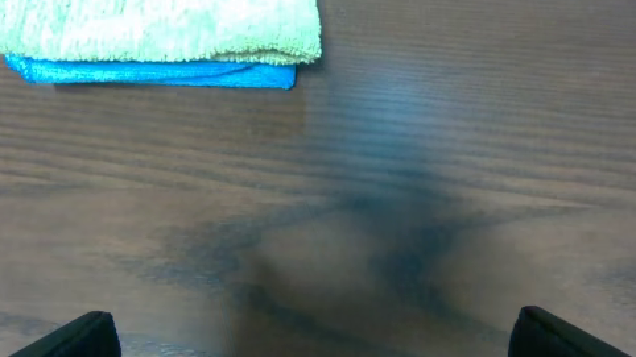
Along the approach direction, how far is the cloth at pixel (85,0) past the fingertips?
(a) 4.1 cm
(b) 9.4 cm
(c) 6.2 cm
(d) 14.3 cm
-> (d) 14.3 cm
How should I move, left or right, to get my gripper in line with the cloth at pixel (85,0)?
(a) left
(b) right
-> (a) left
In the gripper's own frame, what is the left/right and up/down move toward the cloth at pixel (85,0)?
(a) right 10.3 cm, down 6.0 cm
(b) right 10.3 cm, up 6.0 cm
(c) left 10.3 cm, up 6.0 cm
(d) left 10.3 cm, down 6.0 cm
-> (c) left 10.3 cm, up 6.0 cm
